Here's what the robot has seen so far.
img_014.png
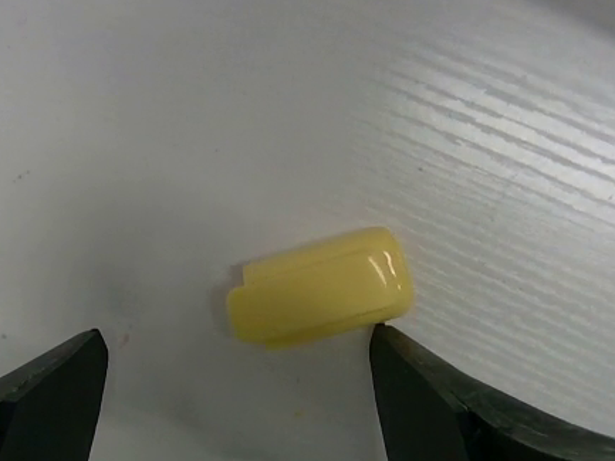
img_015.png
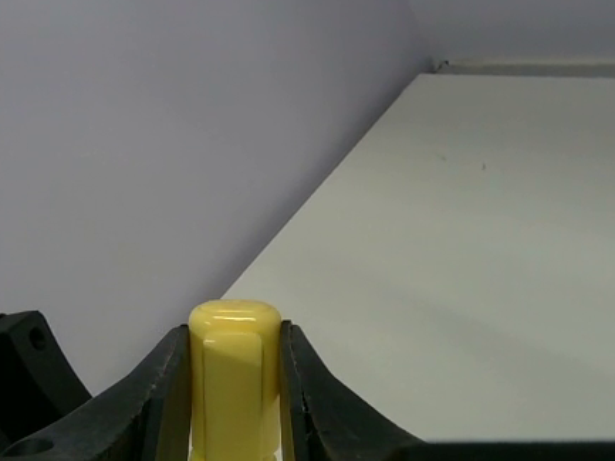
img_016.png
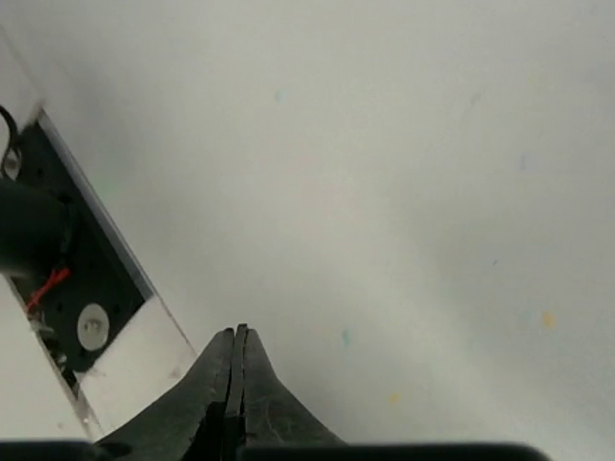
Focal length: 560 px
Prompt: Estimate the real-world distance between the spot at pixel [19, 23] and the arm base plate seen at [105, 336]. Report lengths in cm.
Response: 30.6

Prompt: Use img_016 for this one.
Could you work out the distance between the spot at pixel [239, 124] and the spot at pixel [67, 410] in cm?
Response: 21.0

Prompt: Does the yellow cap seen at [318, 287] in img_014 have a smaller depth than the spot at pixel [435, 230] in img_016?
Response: yes

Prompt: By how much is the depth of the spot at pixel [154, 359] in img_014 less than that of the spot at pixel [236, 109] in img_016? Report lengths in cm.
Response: 16.6

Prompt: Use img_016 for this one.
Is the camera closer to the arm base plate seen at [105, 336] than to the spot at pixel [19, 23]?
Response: yes

